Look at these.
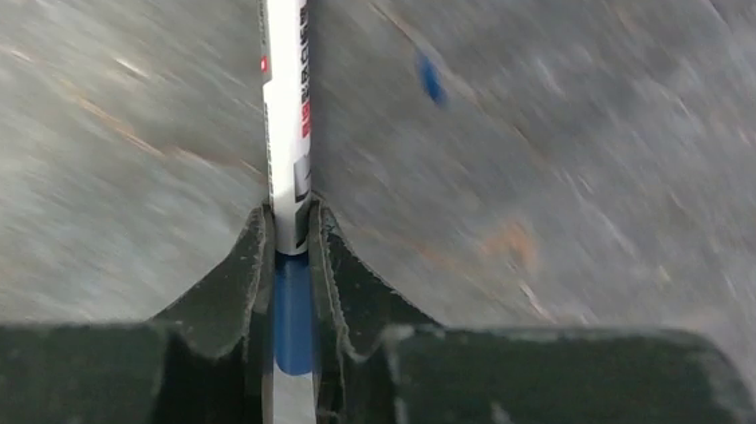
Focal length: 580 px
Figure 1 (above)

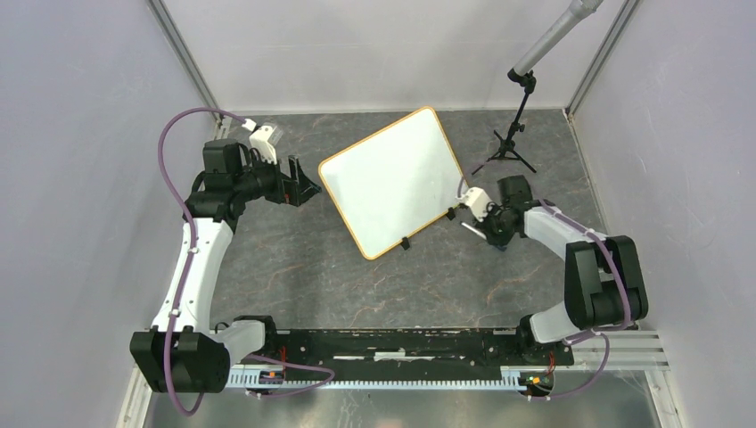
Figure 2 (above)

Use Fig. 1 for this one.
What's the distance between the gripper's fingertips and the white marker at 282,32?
50 millimetres.
